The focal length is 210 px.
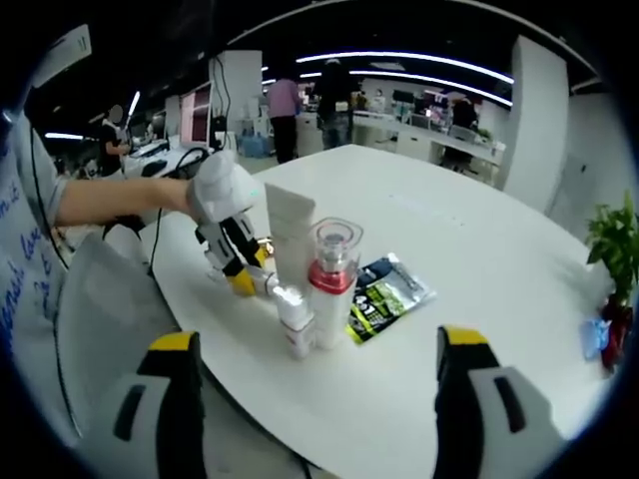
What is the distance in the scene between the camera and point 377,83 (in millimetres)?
4167

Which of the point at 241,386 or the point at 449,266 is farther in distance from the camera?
the point at 449,266

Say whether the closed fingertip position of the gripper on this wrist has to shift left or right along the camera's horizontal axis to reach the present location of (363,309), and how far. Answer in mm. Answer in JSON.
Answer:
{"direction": "right", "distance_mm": 54}

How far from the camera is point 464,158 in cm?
221.8

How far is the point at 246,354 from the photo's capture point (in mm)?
226

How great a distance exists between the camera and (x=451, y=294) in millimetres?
292

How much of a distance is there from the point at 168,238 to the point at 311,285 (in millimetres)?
448

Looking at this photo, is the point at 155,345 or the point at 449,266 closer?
the point at 155,345

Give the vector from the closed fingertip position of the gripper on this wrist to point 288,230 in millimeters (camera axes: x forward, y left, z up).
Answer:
(52, 37, 62)

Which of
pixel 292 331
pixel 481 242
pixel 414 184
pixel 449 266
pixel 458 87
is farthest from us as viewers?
pixel 458 87

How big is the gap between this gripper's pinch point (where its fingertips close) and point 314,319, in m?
0.072

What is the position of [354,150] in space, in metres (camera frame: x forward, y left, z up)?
(1.055, -0.201, 0.476)

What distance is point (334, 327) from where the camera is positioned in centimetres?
20.3

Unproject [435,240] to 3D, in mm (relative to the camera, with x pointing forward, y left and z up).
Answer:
(412, -261, -7)

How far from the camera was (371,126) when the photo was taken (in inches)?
89.91

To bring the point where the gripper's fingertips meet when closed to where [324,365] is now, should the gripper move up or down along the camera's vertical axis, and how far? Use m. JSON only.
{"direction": "down", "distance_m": 0.098}

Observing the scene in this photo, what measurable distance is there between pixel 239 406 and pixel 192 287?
0.713 ft

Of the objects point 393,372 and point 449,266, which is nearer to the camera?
point 393,372

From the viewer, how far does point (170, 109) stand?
301.1 cm

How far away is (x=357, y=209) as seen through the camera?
521 millimetres

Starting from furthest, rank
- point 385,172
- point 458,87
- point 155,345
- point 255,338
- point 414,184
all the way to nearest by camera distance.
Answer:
point 458,87 → point 385,172 → point 414,184 → point 255,338 → point 155,345

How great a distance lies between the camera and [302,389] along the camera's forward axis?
193mm

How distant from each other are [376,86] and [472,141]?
3215mm

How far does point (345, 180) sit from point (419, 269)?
0.430m

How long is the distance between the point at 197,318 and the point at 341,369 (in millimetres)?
219

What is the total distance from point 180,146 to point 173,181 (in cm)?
74.4

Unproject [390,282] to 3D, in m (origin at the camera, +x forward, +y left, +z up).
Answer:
(0.317, -0.117, -0.072)
